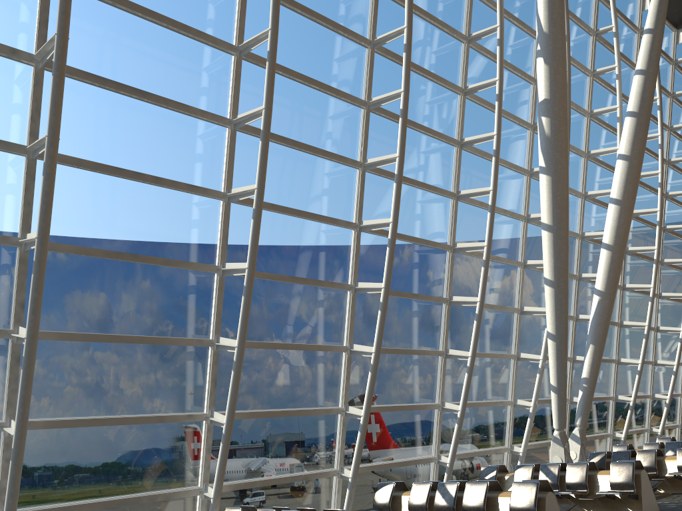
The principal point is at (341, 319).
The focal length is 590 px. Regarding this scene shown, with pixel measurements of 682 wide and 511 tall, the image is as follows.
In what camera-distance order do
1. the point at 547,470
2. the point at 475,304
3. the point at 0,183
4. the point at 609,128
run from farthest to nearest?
1. the point at 609,128
2. the point at 475,304
3. the point at 547,470
4. the point at 0,183

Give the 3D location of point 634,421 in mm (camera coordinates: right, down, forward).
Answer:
(9384, 3276, 18782)

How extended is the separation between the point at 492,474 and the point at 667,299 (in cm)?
1200

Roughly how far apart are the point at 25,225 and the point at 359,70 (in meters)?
6.41

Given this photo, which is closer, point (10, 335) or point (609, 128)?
point (10, 335)

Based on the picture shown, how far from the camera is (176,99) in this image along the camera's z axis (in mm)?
8387

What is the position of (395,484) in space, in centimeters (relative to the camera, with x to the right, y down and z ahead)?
(91, 278, 990)

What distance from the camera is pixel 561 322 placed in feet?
40.0

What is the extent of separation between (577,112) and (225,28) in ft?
34.9

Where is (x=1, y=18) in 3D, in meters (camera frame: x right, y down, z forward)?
(-4.01, -3.56, 6.94)

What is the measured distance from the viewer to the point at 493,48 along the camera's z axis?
13198mm

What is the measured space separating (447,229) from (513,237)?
2.48 meters

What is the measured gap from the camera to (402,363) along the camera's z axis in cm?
1165

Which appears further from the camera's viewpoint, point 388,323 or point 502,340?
point 502,340

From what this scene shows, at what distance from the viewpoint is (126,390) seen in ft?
26.5

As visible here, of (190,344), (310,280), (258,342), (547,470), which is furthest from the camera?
(547,470)

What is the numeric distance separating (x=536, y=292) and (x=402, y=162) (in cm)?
648

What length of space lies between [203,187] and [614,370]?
46.3 ft

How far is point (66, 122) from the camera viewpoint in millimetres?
7442

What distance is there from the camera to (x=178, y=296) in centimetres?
853

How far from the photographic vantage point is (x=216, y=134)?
347 inches

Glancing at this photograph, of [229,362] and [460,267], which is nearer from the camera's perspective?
[229,362]

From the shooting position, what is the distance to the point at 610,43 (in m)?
16.6
